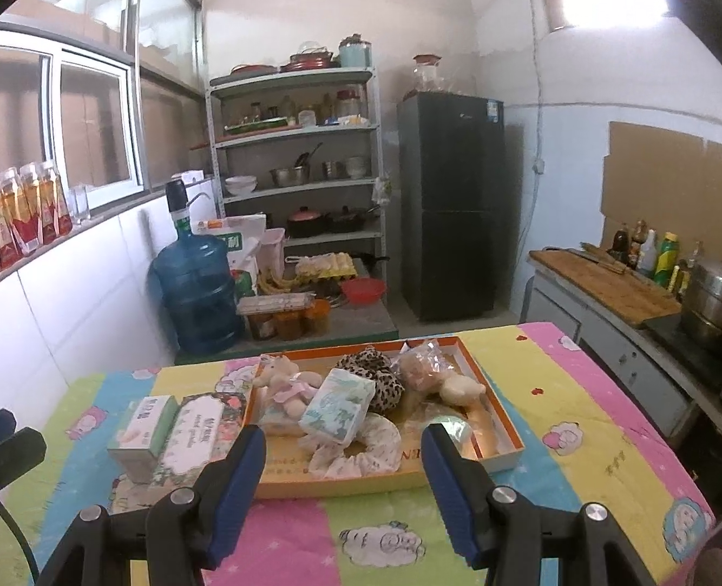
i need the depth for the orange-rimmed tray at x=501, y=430 Its depth is about 33.0 cm.
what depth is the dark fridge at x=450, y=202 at It's roughly 190.5 cm from the lens.
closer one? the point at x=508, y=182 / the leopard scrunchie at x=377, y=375 The leopard scrunchie at x=377, y=375, it seems.
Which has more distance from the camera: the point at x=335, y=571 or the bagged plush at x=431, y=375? That's the bagged plush at x=431, y=375.
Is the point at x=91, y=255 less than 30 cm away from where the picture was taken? nope
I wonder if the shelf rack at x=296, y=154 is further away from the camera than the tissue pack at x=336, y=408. yep
